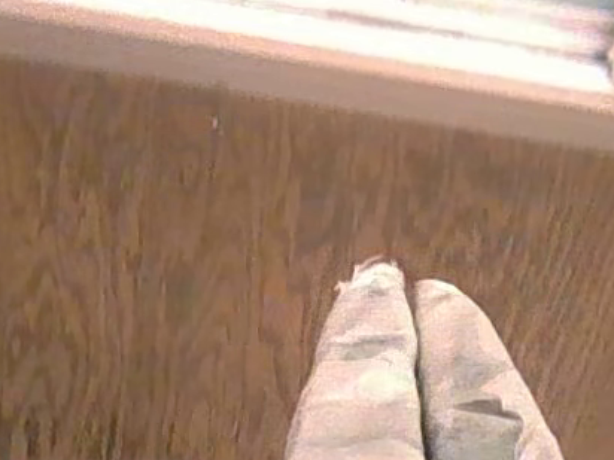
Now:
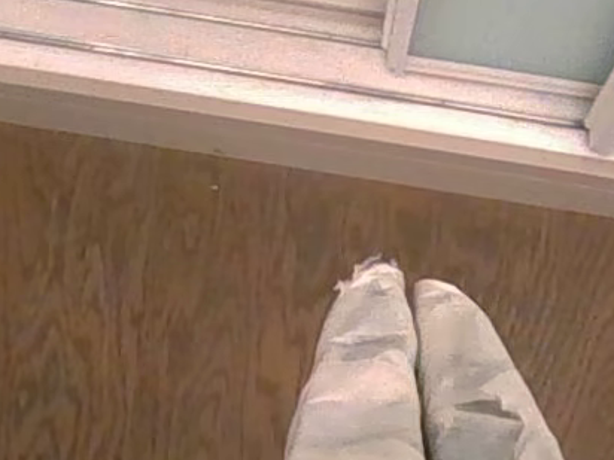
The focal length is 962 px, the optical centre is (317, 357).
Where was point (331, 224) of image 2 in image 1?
[337, 162]
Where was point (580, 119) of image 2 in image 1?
[603, 52]
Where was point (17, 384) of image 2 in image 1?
[10, 332]
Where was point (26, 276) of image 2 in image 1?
[17, 218]
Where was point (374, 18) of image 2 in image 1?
out of view
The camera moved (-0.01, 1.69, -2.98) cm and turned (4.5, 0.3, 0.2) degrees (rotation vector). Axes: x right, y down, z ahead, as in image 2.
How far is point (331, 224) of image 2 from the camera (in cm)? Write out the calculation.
Same point in image 1: (337, 162)
Lens distortion: small
Corrected for the turn = (337, 162) rotated by (-4.5, -0.3, -0.2) degrees = (331, 240)
Parallax in y = 240 − 224 = 16 px
Pixels from centre = 240 − 357 = -117 px
Depth = (focal length × move down − pixels from centre × move ahead) ÷ parallax = (962 × 1.69 − (-117) × (-2.98)) ÷ 16 = (1625.78 − 348.66) ÷ 16 = 1277.12 ÷ 16 = 79.8 cm
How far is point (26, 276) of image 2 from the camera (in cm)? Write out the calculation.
Same point in image 1: (17, 218)
Lens distortion: small
Corrected for the turn = (17, 218) rotated by (-4.5, -0.3, -0.2) degrees = (14, 295)
Parallax in y = 295 − 276 = 19 px
Pixels from centre = 295 − 357 = -62 px
Depth = (focal length × move down − pixels from centre × move ahead) ÷ parallax = (962 × 1.69 − (-62) × (-2.98)) ÷ 19 = (1625.78 − 184.76) ÷ 19 = 1441.02 ÷ 19 = 75.8 cm
